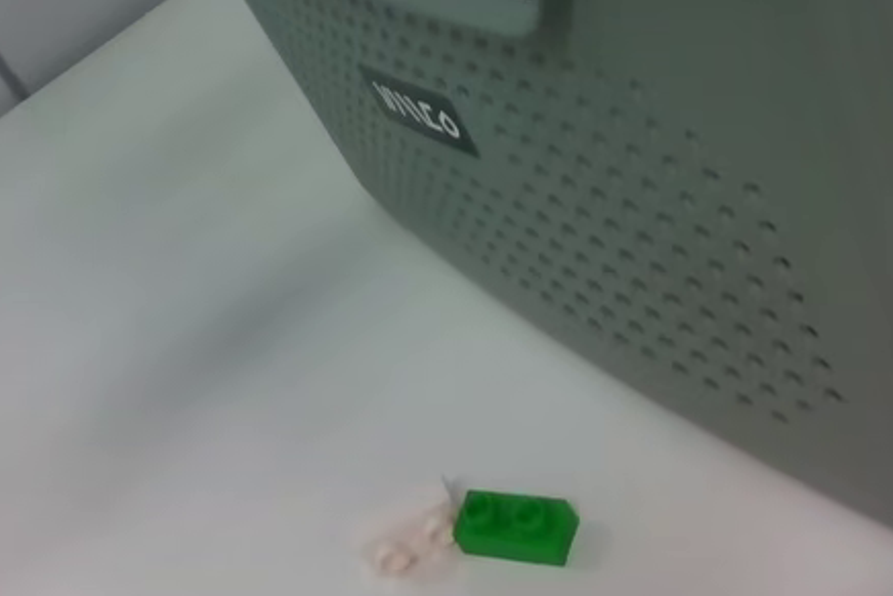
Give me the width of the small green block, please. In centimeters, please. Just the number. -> 1.6
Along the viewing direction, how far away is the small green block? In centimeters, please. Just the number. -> 34.7
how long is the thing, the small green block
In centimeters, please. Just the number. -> 3.3
